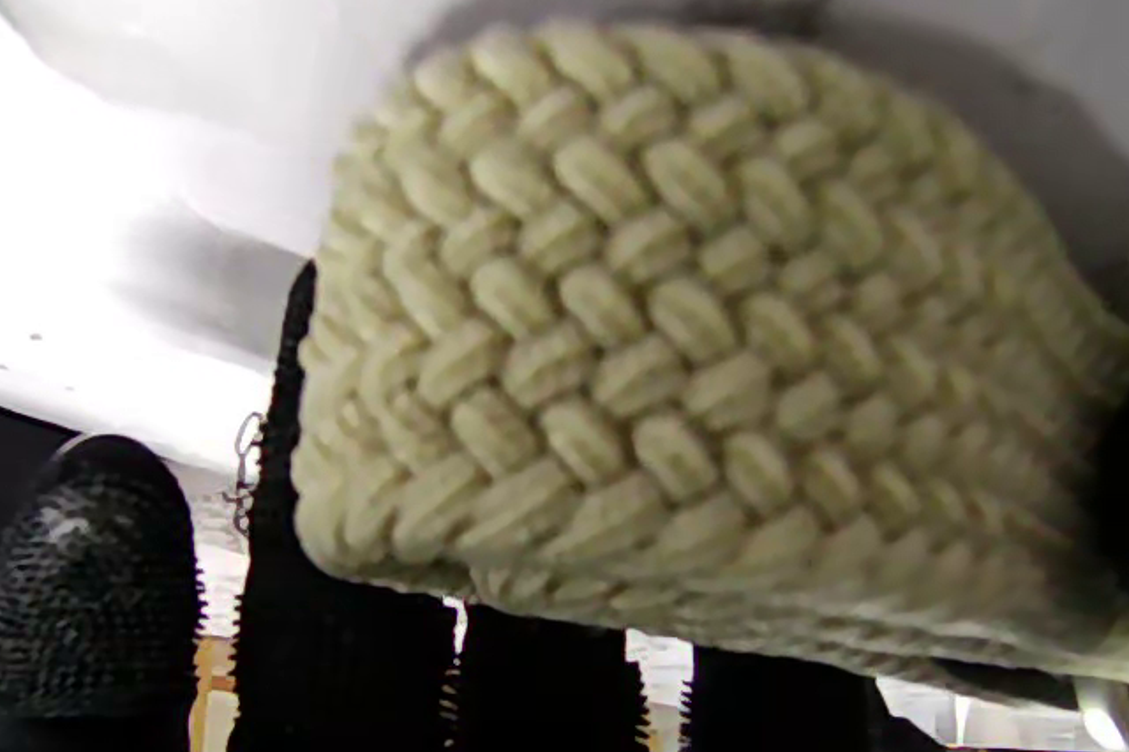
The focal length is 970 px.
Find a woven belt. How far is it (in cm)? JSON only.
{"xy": [678, 330], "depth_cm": 5.9}
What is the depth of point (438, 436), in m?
0.062
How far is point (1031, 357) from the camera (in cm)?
6.8
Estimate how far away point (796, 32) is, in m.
0.060
